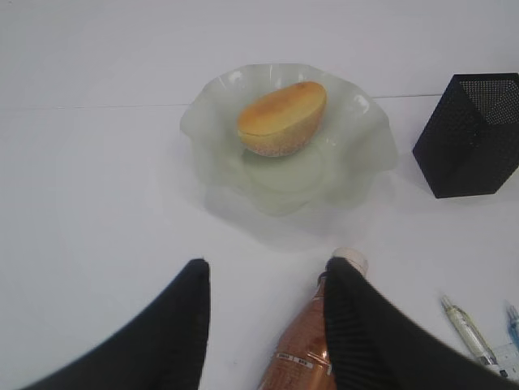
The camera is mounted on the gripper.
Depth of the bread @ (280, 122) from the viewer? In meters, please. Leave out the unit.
0.401
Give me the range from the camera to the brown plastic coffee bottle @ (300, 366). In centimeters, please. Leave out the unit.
26.0
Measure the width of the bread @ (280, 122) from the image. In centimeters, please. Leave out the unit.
6.5
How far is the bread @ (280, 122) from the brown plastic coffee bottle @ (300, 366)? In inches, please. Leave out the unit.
9.0
